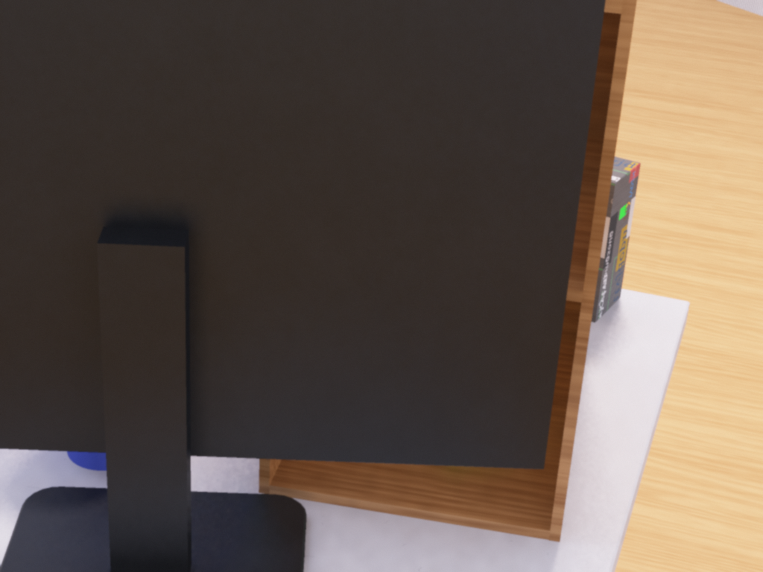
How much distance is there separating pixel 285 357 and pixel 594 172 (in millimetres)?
375

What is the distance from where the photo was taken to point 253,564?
1.031m

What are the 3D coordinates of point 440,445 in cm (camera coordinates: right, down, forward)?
(4.2, 11.2, 98.6)

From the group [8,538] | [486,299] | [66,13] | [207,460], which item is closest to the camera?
[66,13]

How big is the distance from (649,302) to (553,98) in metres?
0.631

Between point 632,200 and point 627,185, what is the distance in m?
0.034

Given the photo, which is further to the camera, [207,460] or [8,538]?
[207,460]

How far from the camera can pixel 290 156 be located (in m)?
0.884

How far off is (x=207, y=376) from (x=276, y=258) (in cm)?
10.2

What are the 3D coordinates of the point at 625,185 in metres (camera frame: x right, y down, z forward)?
(0.240, -0.098, 1.374)

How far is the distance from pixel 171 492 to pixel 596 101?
536mm

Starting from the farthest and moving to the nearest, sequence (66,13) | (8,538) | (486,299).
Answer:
(8,538), (486,299), (66,13)

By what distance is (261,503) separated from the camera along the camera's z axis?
1098mm

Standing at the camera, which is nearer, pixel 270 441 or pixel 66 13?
pixel 66 13

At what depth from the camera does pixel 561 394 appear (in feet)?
4.172

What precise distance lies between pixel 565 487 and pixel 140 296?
0.371m

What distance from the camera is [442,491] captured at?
1128 millimetres

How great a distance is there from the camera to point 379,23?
84.6cm

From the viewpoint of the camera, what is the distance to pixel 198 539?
105.3 cm

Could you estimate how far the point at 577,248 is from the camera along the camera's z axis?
3.464 ft

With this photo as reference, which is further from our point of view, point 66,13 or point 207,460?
point 207,460

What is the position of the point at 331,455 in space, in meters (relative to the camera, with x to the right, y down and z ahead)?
(-0.036, 0.120, 0.989)

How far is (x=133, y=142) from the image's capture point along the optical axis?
878mm
